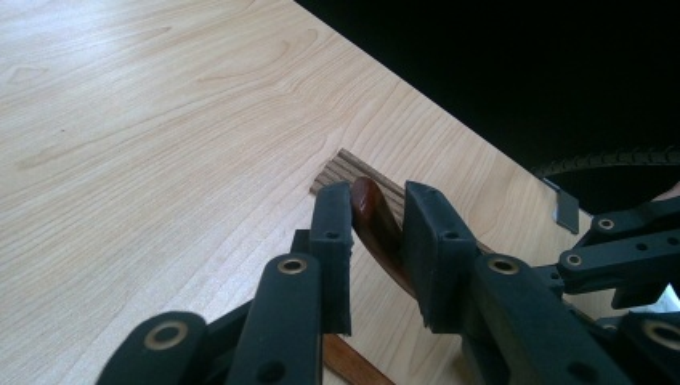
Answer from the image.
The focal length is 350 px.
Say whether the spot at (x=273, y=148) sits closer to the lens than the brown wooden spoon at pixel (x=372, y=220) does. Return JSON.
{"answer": false}
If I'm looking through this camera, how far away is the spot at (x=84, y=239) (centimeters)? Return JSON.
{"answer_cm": 16.7}
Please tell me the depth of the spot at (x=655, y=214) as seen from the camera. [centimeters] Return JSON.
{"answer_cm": 13.9}
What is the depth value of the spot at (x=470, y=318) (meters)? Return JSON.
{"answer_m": 0.074}
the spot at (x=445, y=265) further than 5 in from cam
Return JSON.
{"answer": false}
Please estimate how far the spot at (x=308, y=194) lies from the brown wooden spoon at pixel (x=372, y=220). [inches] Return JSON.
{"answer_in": 5.3}
